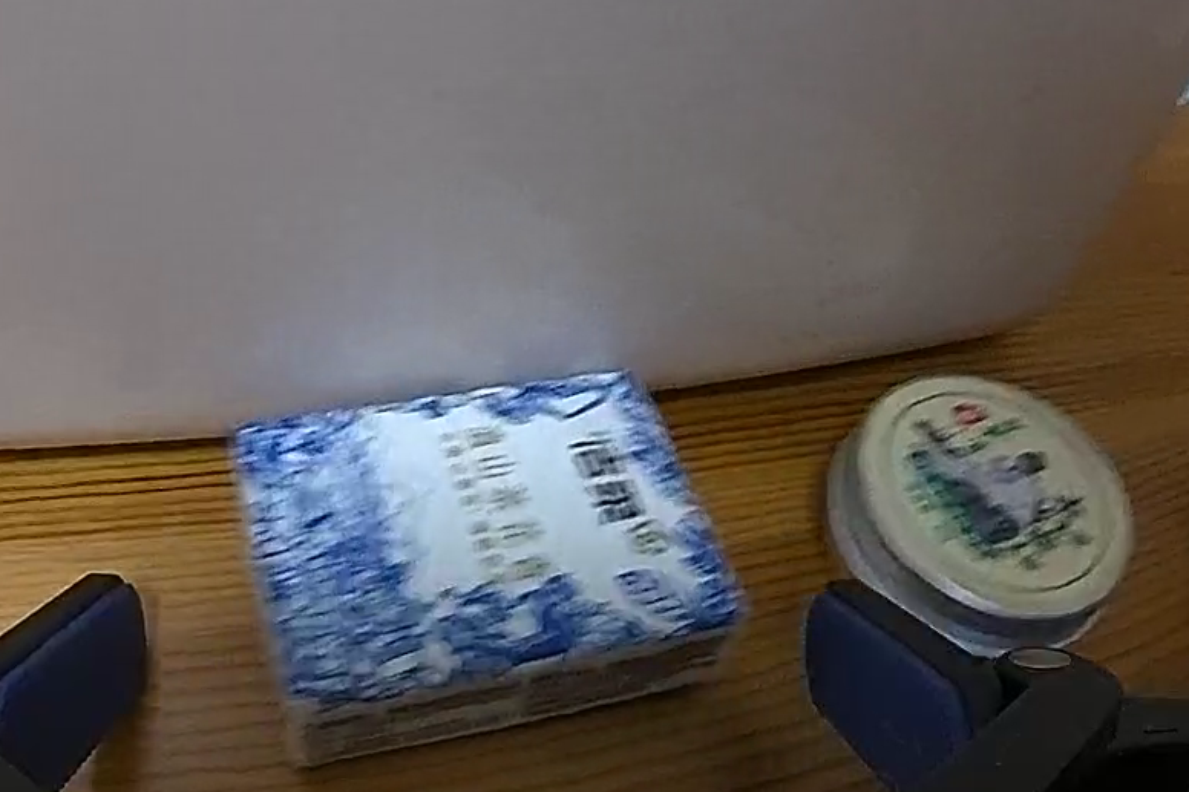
Side to side, the width of the blue-and-white patterned box is about 63 mm.
distance from the round metal tin @ column 978, row 513 to the blue-and-white patterned box @ column 481, row 559 is roughly 81 mm
Between the round metal tin and the large beige tub, the object deeper in the scene is the round metal tin.
The blue-and-white patterned box sits 149 mm from the camera.
